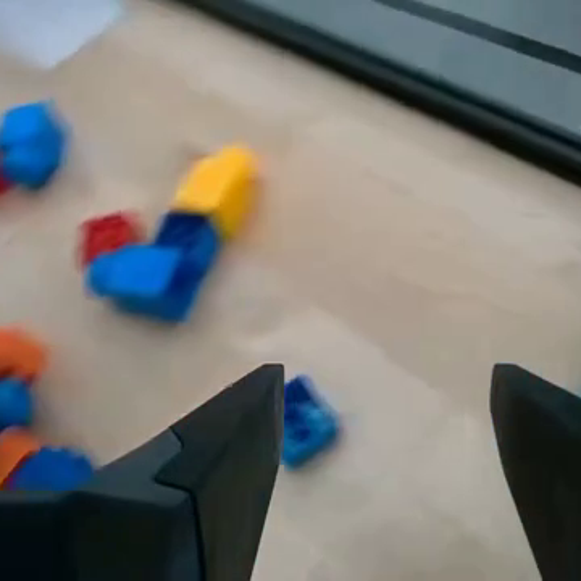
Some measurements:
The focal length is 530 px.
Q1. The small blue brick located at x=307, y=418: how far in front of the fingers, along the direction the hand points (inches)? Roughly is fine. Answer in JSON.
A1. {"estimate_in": 5}

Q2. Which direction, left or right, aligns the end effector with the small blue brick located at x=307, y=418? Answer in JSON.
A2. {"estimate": "left"}

